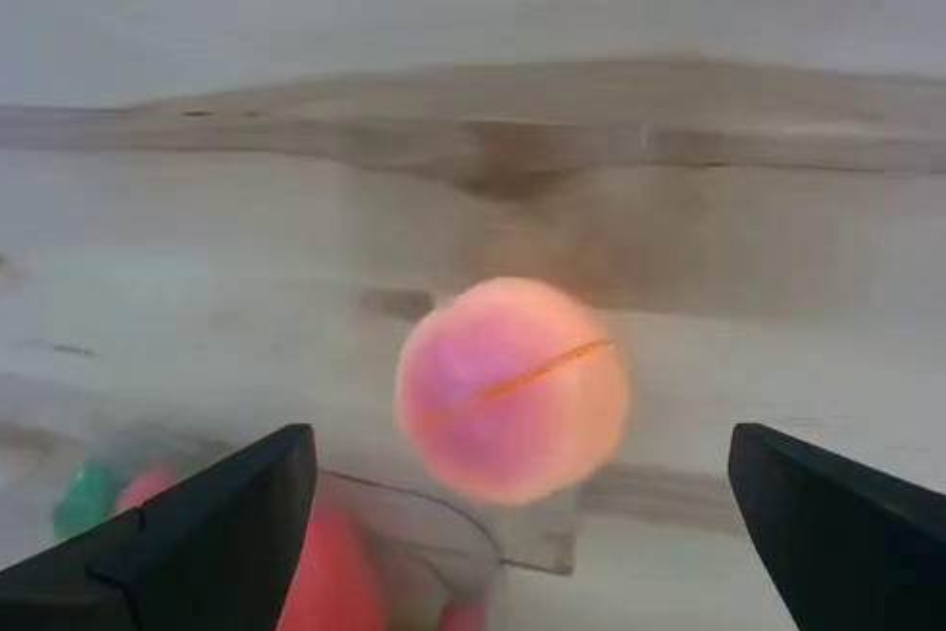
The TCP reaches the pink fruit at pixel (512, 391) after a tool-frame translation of 0.4 centimeters left, 0.2 centimeters up and 2.1 centimeters forward.
